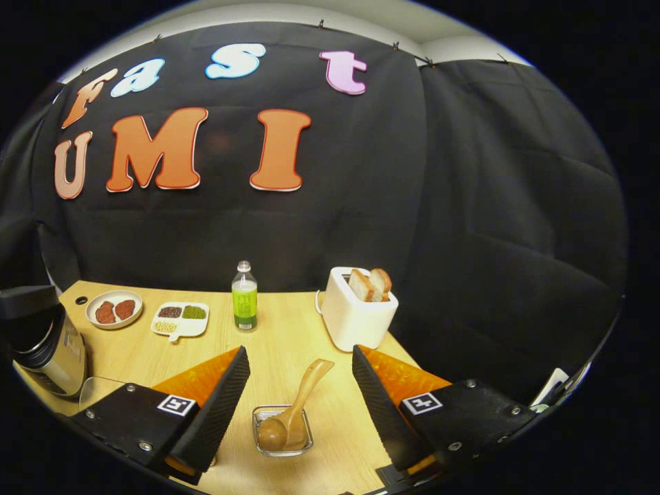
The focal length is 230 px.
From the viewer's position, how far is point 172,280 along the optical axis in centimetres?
61.5

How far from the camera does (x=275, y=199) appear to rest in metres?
0.651

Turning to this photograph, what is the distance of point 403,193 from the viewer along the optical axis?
79.7cm

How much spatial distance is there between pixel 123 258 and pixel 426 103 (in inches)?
56.03

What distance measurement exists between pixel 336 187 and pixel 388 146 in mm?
281

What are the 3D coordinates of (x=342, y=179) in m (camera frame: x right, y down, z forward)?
(0.047, -0.255, 0.704)

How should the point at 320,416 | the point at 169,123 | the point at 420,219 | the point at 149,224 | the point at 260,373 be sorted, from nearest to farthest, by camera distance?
the point at 320,416 < the point at 260,373 < the point at 169,123 < the point at 149,224 < the point at 420,219

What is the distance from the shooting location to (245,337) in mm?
466

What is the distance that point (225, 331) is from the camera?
0.471 metres

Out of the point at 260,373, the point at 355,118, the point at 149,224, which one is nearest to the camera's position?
the point at 260,373

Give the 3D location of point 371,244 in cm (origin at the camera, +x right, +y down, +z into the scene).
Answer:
(15.7, -1.3, 81.8)

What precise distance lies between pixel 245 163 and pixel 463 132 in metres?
0.818

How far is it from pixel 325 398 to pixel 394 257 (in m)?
0.668

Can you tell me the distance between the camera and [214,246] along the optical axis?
633mm

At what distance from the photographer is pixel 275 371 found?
1.243 feet

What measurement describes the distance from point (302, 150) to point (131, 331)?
77.6 cm

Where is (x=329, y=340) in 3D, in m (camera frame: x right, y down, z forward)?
(0.005, 0.267, 0.514)

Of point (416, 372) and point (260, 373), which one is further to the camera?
point (260, 373)

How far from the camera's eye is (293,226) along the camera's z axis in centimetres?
70.0

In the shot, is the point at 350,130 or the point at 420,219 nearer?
the point at 350,130

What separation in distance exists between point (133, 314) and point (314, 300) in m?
0.565

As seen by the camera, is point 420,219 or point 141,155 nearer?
point 141,155

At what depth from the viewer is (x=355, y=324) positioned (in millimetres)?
444
